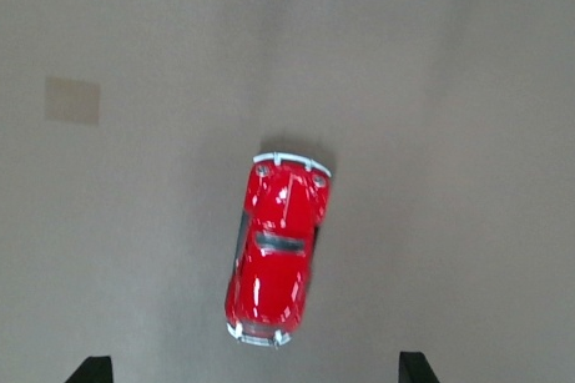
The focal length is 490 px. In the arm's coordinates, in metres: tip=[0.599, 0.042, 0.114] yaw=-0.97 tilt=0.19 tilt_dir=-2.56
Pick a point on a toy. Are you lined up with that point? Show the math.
Toy: at (278, 250)
Where the gripper would land: (270, 247)
Error right in the picture ≈ 0.004 m
Error up in the picture ≈ -0.001 m
Picture right, in the arm's axes = (cos(yaw), sin(yaw)) = (cos(-0.97), sin(-0.97)) = (0.565, -0.825)
Picture up, in the arm's axes = (-sin(yaw), cos(yaw)) = (0.825, 0.565)
Move = error right × picture right + error up × picture up = 0.004 × (0.565, -0.825) + (-0.001) × (0.825, 0.565) = (0.001, -0.004) m
Target = tip + move = (0.599, 0.042) + (0.001, -0.004) = (0.600, 0.038) m
Length of the move = √(0.001² + (-0.004)²) = 0.004 m
Lined up (within 0.02 m)? 0.004 < 0.02, so yes
